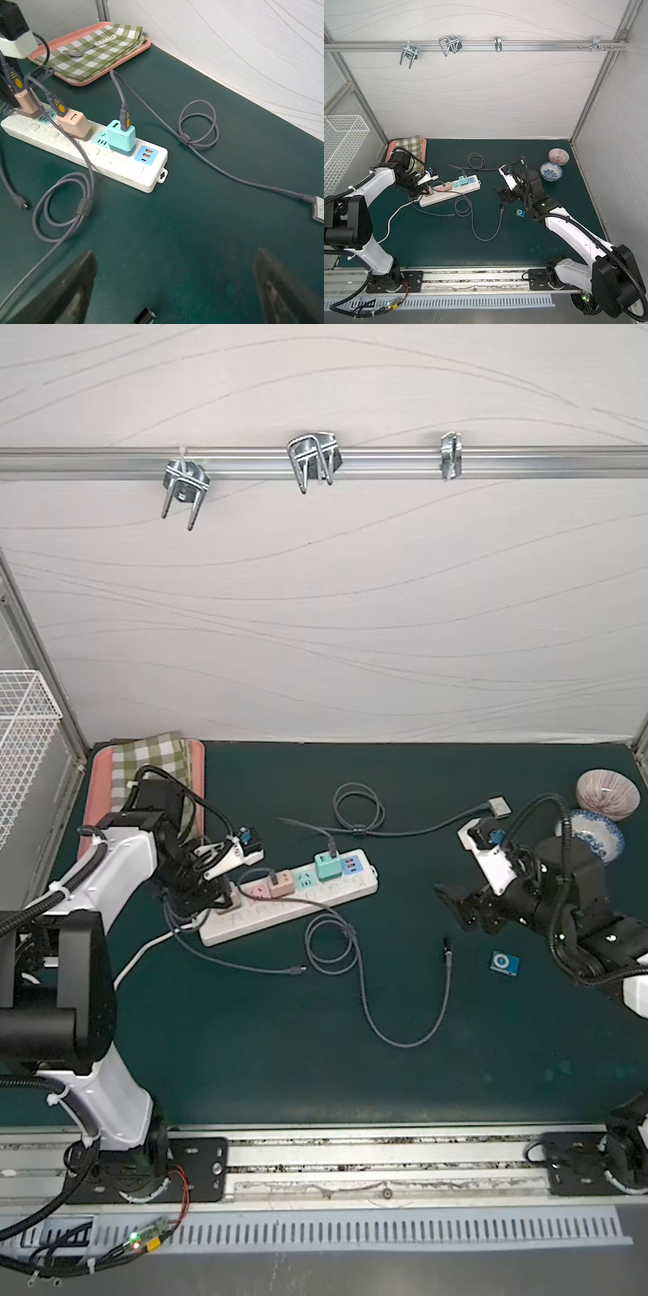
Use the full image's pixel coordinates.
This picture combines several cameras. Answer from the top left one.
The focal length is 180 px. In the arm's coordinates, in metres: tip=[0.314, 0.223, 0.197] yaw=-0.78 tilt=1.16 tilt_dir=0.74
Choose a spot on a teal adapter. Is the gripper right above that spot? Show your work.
Teal adapter: pixel (121, 137)
Where the gripper would land: (158, 296)
Offset right in the picture ≈ -0.075 m
Offset up in the picture ≈ 0.189 m
Picture right, in the arm's axes = (cos(yaw), sin(yaw)) = (cos(-0.78), sin(-0.78)) = (0.711, -0.703)
Picture up, in the arm's axes = (-sin(yaw), cos(yaw)) = (0.703, 0.711)
Move = offset right · picture right + offset up · picture up = -0.075 · (0.711, -0.703) + 0.189 · (0.703, 0.711) = (0.080, 0.187) m
New position = tip + move = (0.314, 0.223) + (0.080, 0.187) = (0.394, 0.410) m
Distance to move = √(0.080² + 0.187²) = 0.203 m
Lined up (within 0.02 m)? 0.203 ≥ 0.02, so no
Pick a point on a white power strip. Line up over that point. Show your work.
White power strip: pixel (121, 169)
Where the gripper would land: (158, 296)
Offset right in the picture ≈ -0.074 m
Offset up in the picture ≈ 0.160 m
Picture right, in the arm's axes = (cos(yaw), sin(yaw)) = (cos(-0.78), sin(-0.78)) = (0.711, -0.703)
Picture up, in the arm's axes = (-sin(yaw), cos(yaw)) = (0.703, 0.711)
Move = offset right · picture right + offset up · picture up = -0.074 · (0.711, -0.703) + 0.160 · (0.703, 0.711) = (0.060, 0.166) m
New position = tip + move = (0.314, 0.223) + (0.060, 0.166) = (0.374, 0.389) m
Distance to move = √(0.060² + 0.166²) = 0.177 m
Lined up already (within 0.02 m)? 0.177 ≥ 0.02, so no
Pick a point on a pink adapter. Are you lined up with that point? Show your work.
Pink adapter: pixel (28, 105)
Where the gripper would land: (158, 296)
Offset right in the picture ≈ -0.237 m
Offset up in the picture ≈ 0.233 m
Picture right, in the arm's axes = (cos(yaw), sin(yaw)) = (cos(-0.78), sin(-0.78)) = (0.711, -0.703)
Picture up, in the arm's axes = (-sin(yaw), cos(yaw)) = (0.703, 0.711)
Move = offset right · picture right + offset up · picture up = -0.237 · (0.711, -0.703) + 0.233 · (0.703, 0.711) = (-0.005, 0.332) m
New position = tip + move = (0.314, 0.223) + (-0.005, 0.332) = (0.309, 0.555) m
Distance to move = √((-0.005)² + 0.332²) = 0.332 m
Lined up (within 0.02 m)? 0.332 ≥ 0.02, so no
